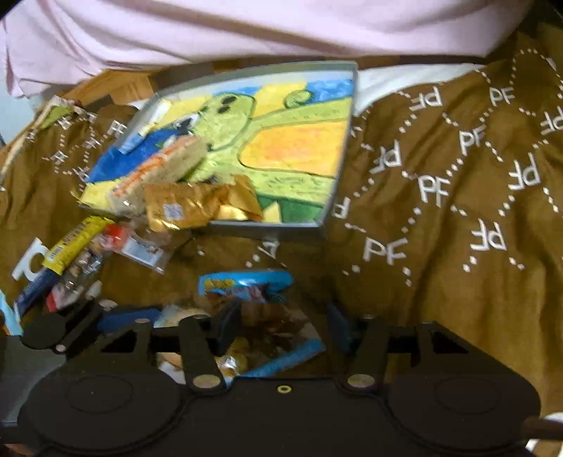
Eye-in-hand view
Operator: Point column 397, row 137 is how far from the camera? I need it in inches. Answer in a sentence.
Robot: Relative to the camera, point column 397, row 137 sits at a depth of 8.5 inches.
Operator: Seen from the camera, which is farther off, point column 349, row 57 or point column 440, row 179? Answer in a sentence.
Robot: Checking point column 349, row 57 against point column 440, row 179, the farther from the camera turns out to be point column 349, row 57.
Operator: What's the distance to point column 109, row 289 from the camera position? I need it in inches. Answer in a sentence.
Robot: From the lens, point column 109, row 289 is about 9.0 inches away.
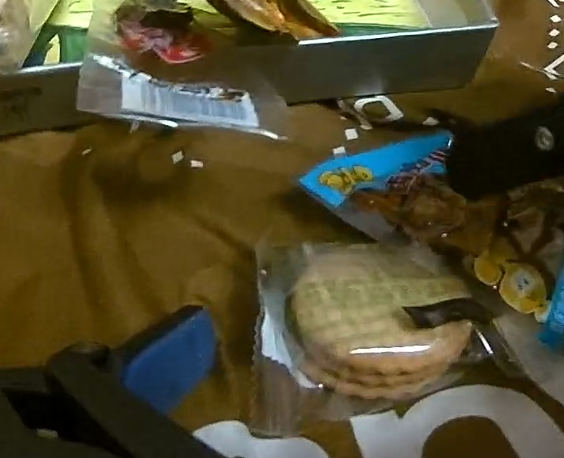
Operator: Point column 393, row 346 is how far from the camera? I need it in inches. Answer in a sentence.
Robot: Relative to the camera, point column 393, row 346 sits at a depth of 5.4 inches.
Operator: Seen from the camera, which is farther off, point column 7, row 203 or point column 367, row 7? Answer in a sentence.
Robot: Checking point column 7, row 203 against point column 367, row 7, the farther from the camera turns out to be point column 367, row 7.
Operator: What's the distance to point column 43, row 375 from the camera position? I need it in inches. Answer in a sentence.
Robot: From the lens, point column 43, row 375 is about 3.8 inches away.
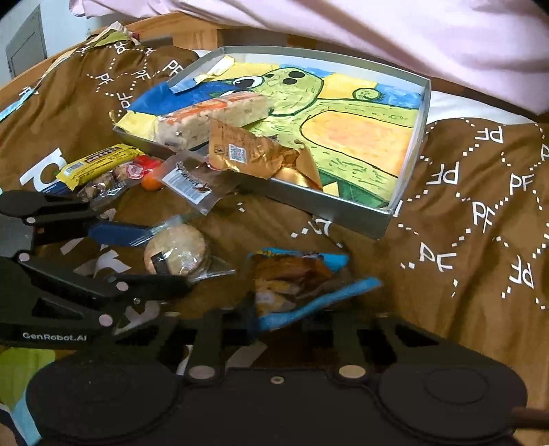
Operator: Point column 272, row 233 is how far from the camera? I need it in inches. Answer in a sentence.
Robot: Relative to the camera, point column 272, row 233 sits at a depth of 8.0 inches.
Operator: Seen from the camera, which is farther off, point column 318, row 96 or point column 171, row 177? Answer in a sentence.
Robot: Checking point column 318, row 96 against point column 171, row 177, the farther from the camera turns out to be point column 318, row 96.
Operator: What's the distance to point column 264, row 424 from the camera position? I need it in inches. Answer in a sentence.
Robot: From the lens, point column 264, row 424 is about 1.6 inches away.
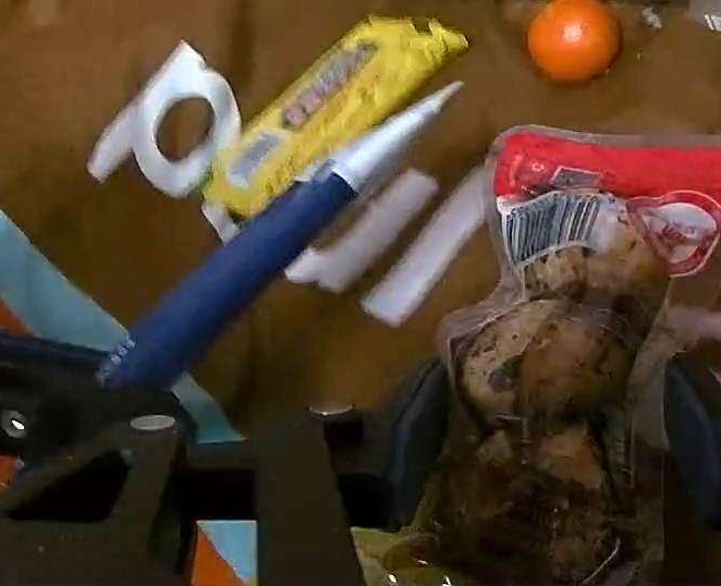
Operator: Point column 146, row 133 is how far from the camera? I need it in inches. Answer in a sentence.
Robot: Relative to the camera, point column 146, row 133 sits at a depth of 12.7 inches.
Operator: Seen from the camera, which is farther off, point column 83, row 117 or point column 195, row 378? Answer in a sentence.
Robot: Checking point column 83, row 117 against point column 195, row 378, the farther from the camera turns out to be point column 83, row 117.
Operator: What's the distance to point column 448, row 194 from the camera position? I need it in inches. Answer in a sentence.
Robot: From the lens, point column 448, row 194 is about 10.4 inches away.
